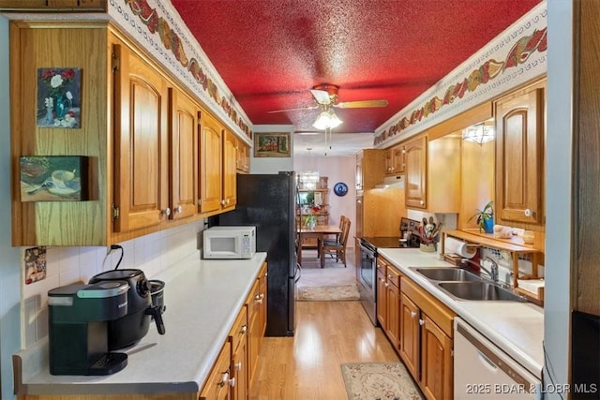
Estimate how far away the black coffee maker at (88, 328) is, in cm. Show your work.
Edges: (88, 283), (88, 375)
Real span ≈ 32.8 cm
Apparent span = 375 - 283 = 92 px
Focal length ≈ 300 px
Depth = focal length * real span / apparent span = 300 * 32.8 / 92 = 107.0 cm
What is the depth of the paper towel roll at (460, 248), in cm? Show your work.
Edges: (444, 243), (477, 252)
Real span ≈ 27.9 cm
Apparent span = sqrt((477 - 444)^2 + (252 - 243)^2) = 34 px
Depth = focal length * real span / apparent span = 300 * 27.9 / 34 = 246.2 cm
